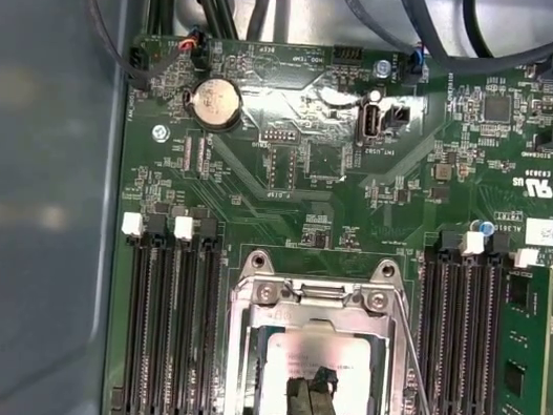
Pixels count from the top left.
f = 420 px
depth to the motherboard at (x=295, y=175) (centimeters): 18.3
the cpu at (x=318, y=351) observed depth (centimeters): 17.0
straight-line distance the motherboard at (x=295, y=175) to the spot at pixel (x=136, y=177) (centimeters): 7.0
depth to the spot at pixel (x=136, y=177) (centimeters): 18.4
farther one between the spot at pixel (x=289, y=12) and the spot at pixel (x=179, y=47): spot at pixel (x=289, y=12)
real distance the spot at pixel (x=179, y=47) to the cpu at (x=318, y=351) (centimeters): 13.4
